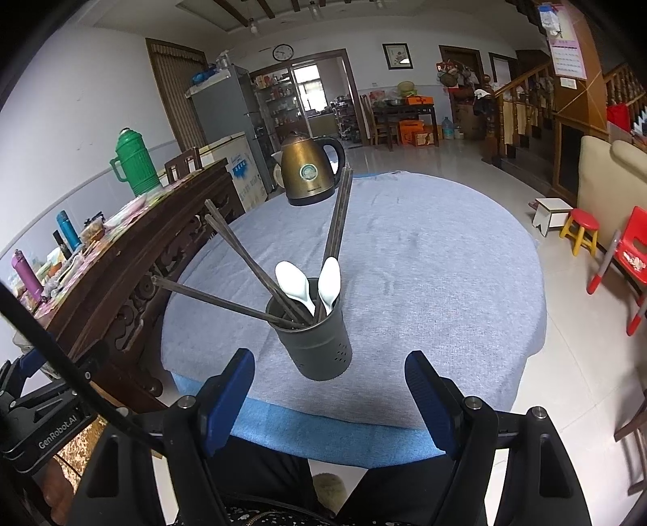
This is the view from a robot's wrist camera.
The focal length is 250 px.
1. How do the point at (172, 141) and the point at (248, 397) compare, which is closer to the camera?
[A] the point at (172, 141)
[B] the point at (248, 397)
[B]
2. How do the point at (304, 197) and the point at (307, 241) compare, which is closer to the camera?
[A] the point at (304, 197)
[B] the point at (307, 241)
[B]
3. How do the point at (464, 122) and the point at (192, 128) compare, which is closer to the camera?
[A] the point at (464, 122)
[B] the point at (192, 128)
[B]
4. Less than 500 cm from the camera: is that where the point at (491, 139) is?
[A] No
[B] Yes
[B]
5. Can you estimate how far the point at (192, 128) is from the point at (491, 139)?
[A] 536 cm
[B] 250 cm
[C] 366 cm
[C]
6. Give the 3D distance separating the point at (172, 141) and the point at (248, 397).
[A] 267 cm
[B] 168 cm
[A]
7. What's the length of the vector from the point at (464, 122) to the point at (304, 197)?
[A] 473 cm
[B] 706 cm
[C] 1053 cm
[A]
